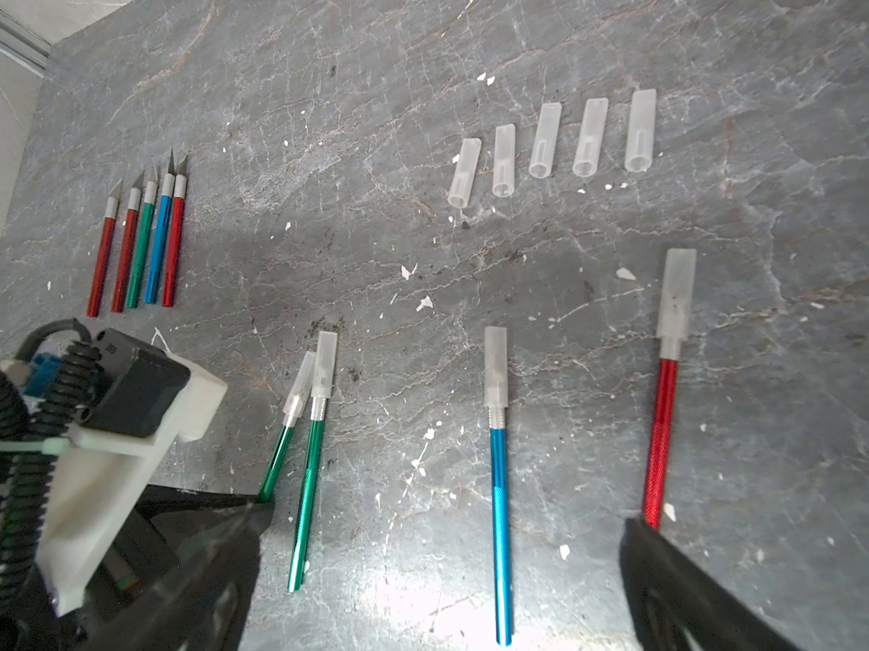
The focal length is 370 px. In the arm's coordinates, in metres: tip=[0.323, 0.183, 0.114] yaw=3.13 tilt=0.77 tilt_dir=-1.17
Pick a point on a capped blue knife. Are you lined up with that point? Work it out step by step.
Capped blue knife: at (498, 479)
Where the gripper would land if lowered vertically: (517, 477)
Gap right in the picture ≈ -0.008 m
Gap up in the picture ≈ -0.001 m
Picture right, in the arm's axes = (cos(yaw), sin(yaw)) = (cos(3.13), sin(3.13)) = (-1.000, 0.012)
Picture up, in the arm's axes = (-sin(yaw), cos(yaw)) = (-0.012, -1.000)
Move = gap right × picture right + gap up × picture up = -0.008 × (-1.000, 0.012) + (-0.001) × (-0.012, -1.000) = (0.008, 0.001) m
Goal = tip + move = (0.323, 0.183) + (0.008, 0.001) = (0.331, 0.184) m
Length of the move = √(0.008² + 0.001²) = 0.008 m
Lined up (within 0.02 m)? 0.008 < 0.02, so yes
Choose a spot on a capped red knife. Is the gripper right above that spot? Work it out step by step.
Capped red knife: at (661, 429)
Where the gripper would land if lowered vertically: (517, 477)
Gap right in the picture ≈ 0.067 m
Gap up in the picture ≈ 0.023 m
Picture right, in the arm's axes = (cos(yaw), sin(yaw)) = (cos(3.13), sin(3.13)) = (-1.000, 0.012)
Picture up, in the arm's axes = (-sin(yaw), cos(yaw)) = (-0.012, -1.000)
Move = gap right × picture right + gap up × picture up = 0.067 × (-1.000, 0.012) + 0.023 × (-0.012, -1.000) = (-0.067, -0.022) m
Goal = tip + move = (0.323, 0.183) + (-0.067, -0.022) = (0.256, 0.161) m
Length of the move = √((-0.067)² + (-0.022)²) = 0.071 m
Lined up (within 0.02 m)? 0.071 ≥ 0.02, so no
